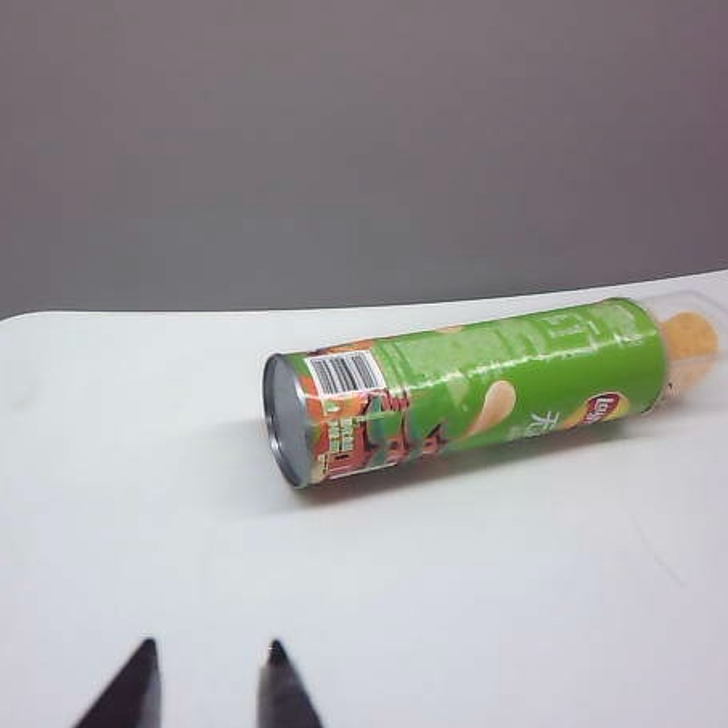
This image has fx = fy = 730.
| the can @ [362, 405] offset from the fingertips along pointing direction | 21.7 cm |
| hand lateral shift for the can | 4.3 cm right |
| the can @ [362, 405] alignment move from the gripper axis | 4.3 cm right, 9.2 cm down |
